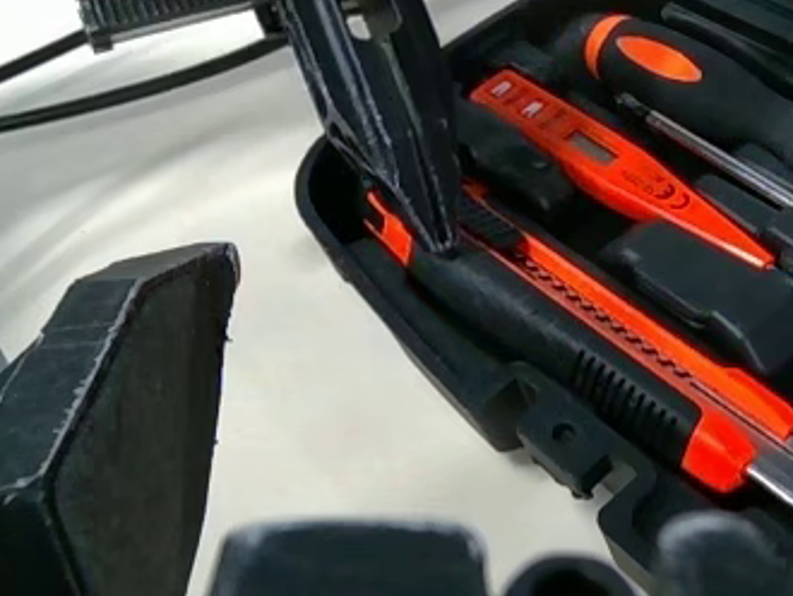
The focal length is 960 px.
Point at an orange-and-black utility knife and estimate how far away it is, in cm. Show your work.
Pixel: (544, 311)
Opposite edges: (582, 398), (641, 313)
Apparent span = √((641 - 582)² + (398 - 313)²) = 103 px
Physical span ≈ 2.4 cm
Depth = focal length × physical span / apparent span = 960 × 2.4 / 103 = 22.4 cm
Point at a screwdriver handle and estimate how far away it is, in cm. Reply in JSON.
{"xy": [647, 61], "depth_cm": 26.8}
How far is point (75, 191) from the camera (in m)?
0.317
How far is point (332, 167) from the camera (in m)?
0.265
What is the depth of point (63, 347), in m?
0.069
